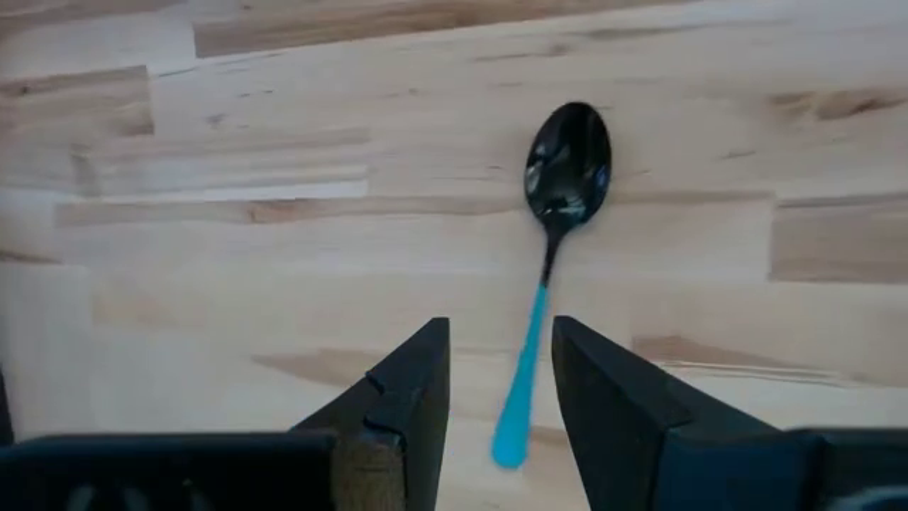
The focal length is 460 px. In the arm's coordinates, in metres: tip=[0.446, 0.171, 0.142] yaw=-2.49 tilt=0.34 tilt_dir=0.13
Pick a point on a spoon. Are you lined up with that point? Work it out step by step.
Spoon: at (569, 161)
Going straight down, the gripper lands at: (563, 244)
Offset right in the picture ≈ 0.002 m
Offset up in the picture ≈ 0.044 m
Picture right, in the arm's axes = (cos(yaw), sin(yaw)) = (cos(-2.49), sin(-2.49)) = (-0.795, -0.606)
Picture up, in the arm's axes = (-sin(yaw), cos(yaw)) = (0.606, -0.795)
Move = offset right * picture right + offset up * picture up = 0.002 * (-0.795, -0.606) + 0.044 * (0.606, -0.795) = (0.025, -0.036) m
Goal = tip + move = (0.446, 0.171) + (0.025, -0.036) = (0.471, 0.135) m
Distance to move = sqrt(0.025^2 + (-0.036)^2) = 0.044 m
Lined up (within 0.02 m)? 0.044 >= 0.02, so no
